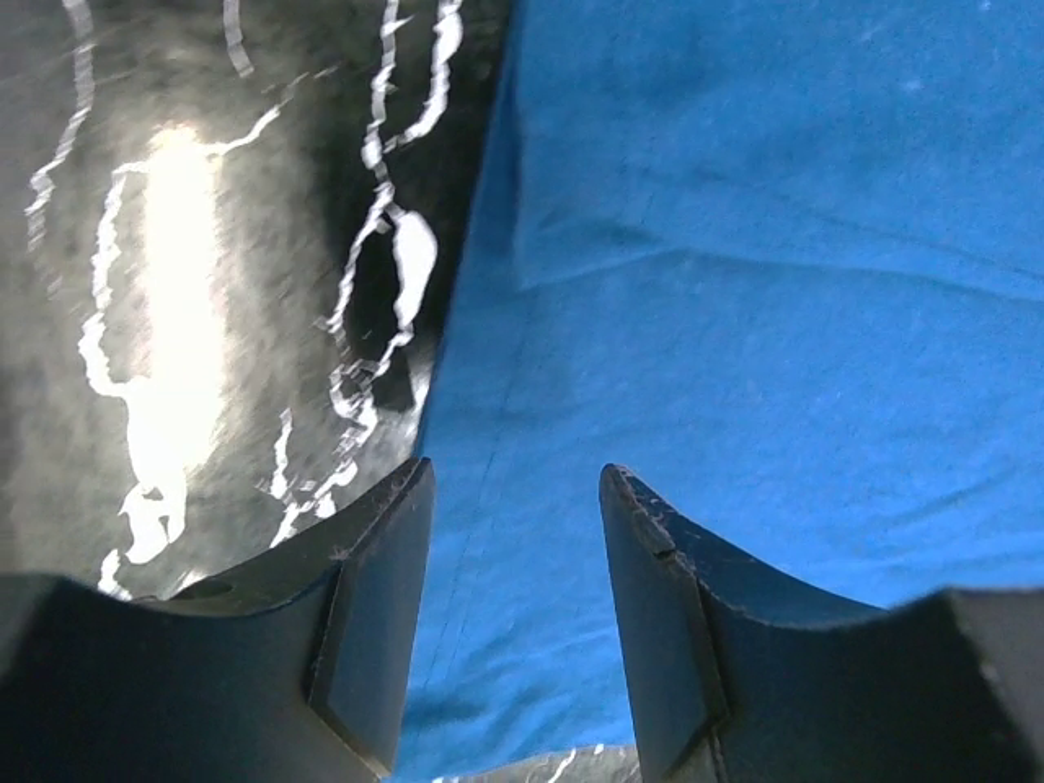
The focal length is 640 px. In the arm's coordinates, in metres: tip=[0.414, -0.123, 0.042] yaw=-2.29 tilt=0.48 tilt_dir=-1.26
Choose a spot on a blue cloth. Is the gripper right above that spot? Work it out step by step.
Blue cloth: pixel (752, 284)
Spot straight below the gripper: (492, 426)
Offset right in the image ~ 0.071 m
Offset up in the image ~ 0.036 m
Image right, in the arm's axes = (cos(yaw), sin(yaw)) = (cos(-2.29), sin(-2.29)) = (-0.659, -0.752)
Image up, in the arm's axes = (-sin(yaw), cos(yaw)) = (0.752, -0.659)
Move = offset right * image right + offset up * image up = 0.071 * (-0.659, -0.752) + 0.036 * (0.752, -0.659) = (-0.020, -0.077) m
Target = tip + move = (0.414, -0.123) + (-0.020, -0.077) = (0.394, -0.200) m
Distance to move = sqrt((-0.020)**2 + (-0.077)**2) = 0.080 m
Lined up (within 0.02 m)? 0.080 >= 0.02, so no
